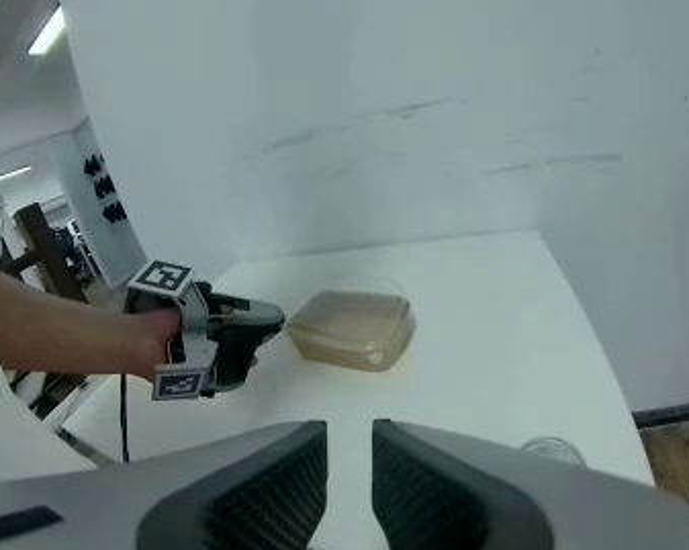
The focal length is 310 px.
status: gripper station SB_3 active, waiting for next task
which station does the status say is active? SB_3
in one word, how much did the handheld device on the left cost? unknown
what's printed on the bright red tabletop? the tabletop is white and plain
Am I right that point (350,111) is closer to the camera than point (264,356), or not? no
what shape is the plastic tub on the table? rectangular with rounded corners
